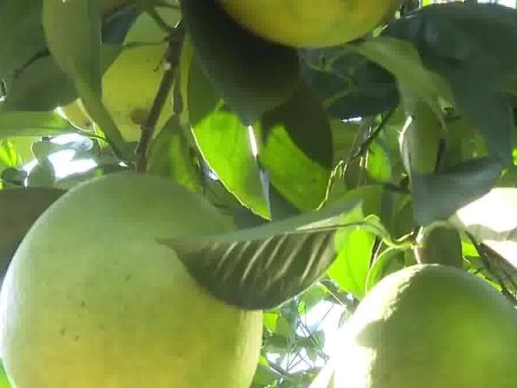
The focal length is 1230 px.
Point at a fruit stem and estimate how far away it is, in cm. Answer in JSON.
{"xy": [159, 97], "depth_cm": 43.2}
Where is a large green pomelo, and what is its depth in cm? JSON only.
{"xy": [124, 320], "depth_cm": 38.7}
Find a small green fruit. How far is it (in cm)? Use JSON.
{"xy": [442, 384], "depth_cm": 40.1}
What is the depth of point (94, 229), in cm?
39.7
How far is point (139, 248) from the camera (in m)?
0.394
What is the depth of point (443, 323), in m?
0.408
